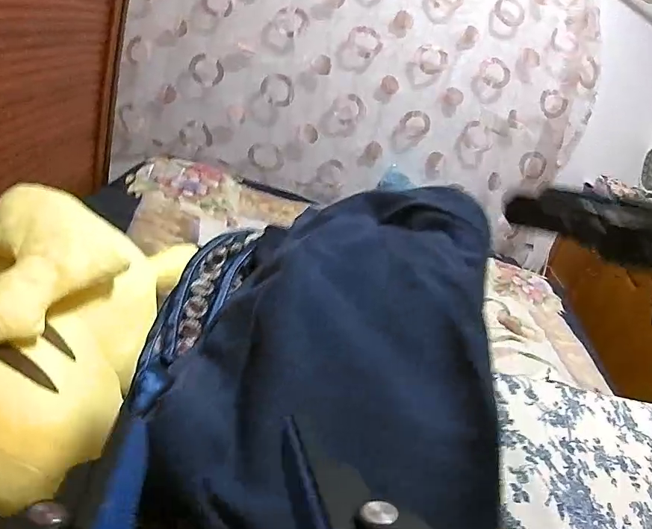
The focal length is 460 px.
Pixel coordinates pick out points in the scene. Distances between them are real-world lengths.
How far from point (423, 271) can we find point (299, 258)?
0.204 ft

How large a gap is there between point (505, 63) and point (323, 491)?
217.5 centimetres

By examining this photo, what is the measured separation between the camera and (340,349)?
0.181 meters

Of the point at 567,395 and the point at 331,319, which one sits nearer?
the point at 331,319

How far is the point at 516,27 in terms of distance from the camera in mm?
1772

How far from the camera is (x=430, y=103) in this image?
6.366 ft

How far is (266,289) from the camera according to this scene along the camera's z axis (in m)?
0.193

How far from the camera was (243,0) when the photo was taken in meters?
1.688

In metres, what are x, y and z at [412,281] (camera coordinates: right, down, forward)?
(0.041, 0.007, 0.216)

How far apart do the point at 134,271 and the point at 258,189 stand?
0.928 meters

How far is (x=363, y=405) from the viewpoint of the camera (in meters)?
0.172

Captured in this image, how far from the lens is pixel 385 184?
205.1 cm

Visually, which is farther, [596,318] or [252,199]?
[596,318]

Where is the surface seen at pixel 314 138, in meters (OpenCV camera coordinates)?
(-0.033, -0.550, 1.976)

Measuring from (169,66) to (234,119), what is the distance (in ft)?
1.219

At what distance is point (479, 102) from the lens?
1931 mm

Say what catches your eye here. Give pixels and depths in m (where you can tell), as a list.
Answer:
- blue floral sheet (595, 485): 0.297 m
- dark patterned cloth (199, 291)
- wooden cabinet (603, 321): 1.760 m
- yellow plush toy (28, 380): 0.307 m
- navy blue garment (356, 351): 0.182 m

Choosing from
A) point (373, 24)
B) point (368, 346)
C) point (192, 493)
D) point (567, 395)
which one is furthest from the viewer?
point (373, 24)
